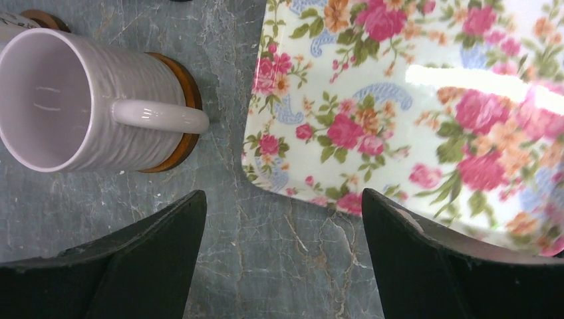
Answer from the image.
In this image, how far are the gripper's fingertips from the lilac mug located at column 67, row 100, in centimeters? About 19.7cm from the lilac mug.
